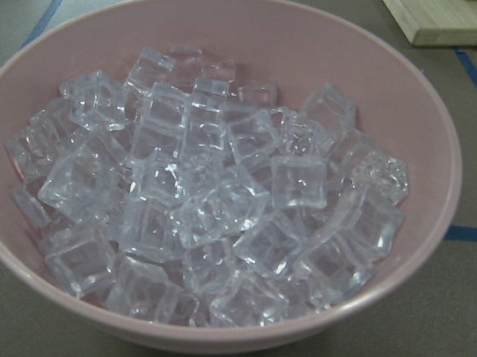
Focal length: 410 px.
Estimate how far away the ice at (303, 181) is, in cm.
18.9
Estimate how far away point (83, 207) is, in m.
0.182
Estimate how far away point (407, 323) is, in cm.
20.8
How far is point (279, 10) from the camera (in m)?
0.232
